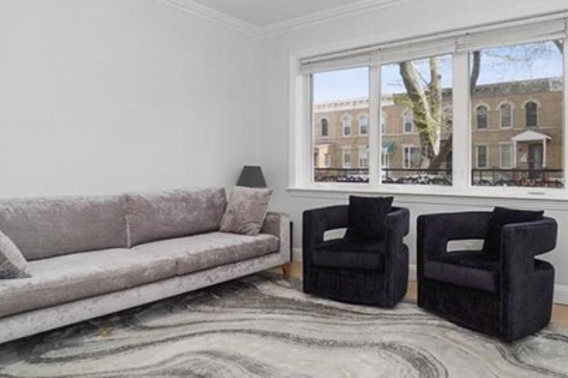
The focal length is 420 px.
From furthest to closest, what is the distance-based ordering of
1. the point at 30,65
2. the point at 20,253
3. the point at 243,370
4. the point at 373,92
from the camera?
the point at 373,92 > the point at 30,65 > the point at 20,253 > the point at 243,370

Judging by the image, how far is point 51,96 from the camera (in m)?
3.42

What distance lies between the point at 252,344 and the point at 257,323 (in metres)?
0.34

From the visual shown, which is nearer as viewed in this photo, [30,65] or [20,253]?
[20,253]

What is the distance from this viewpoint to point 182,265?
3.14m

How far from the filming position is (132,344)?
104 inches

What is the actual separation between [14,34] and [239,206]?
213 cm

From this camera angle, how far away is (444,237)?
293cm

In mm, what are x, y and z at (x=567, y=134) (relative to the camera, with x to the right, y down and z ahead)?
(2290, -440, 3115)

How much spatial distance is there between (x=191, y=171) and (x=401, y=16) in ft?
8.50

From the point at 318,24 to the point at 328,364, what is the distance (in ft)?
11.6

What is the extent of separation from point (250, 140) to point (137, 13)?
5.71 feet

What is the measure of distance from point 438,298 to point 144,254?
212cm

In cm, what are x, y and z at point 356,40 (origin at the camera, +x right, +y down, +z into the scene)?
(76, -152, 417)

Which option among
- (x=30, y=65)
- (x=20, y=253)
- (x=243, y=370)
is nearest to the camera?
(x=243, y=370)

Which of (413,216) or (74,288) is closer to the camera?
(74,288)

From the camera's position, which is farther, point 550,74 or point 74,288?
point 550,74

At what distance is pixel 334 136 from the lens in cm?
470

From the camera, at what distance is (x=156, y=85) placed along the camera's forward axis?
4.08m

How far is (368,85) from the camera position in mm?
4359

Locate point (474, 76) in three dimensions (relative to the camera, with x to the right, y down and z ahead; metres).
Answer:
(1.75, -1.03, 3.62)

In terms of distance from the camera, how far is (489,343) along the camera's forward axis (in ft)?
7.86

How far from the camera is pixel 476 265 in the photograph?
8.33ft
